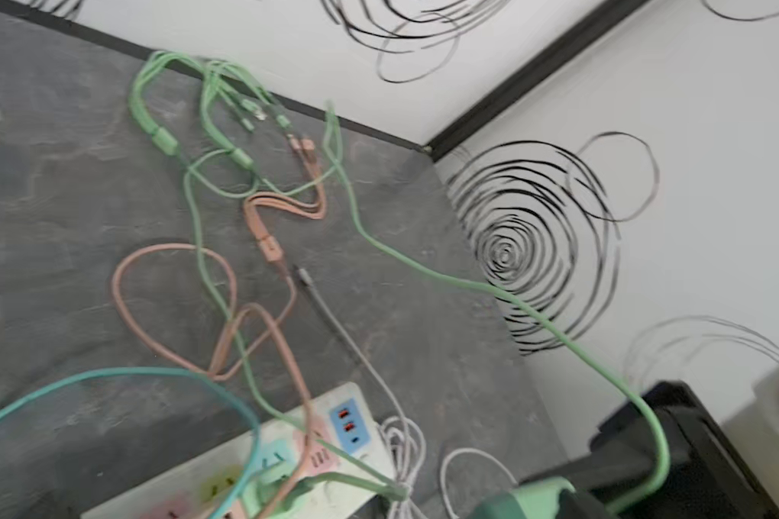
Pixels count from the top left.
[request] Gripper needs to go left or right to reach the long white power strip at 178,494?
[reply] left
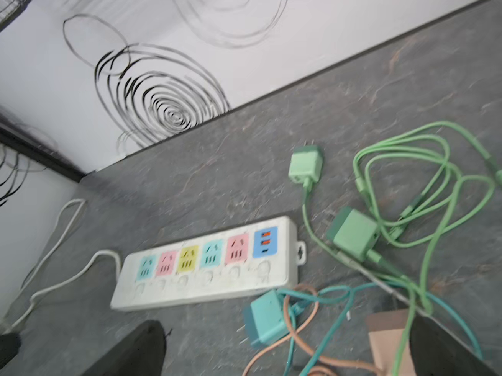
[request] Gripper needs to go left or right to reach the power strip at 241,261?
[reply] left
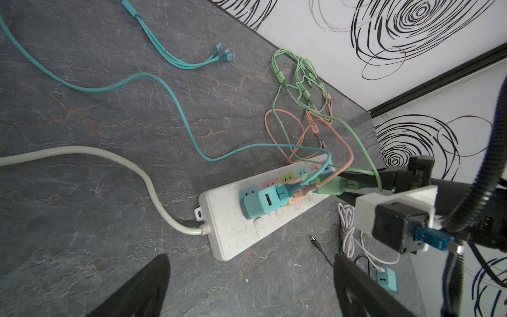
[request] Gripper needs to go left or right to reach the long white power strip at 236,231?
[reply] left
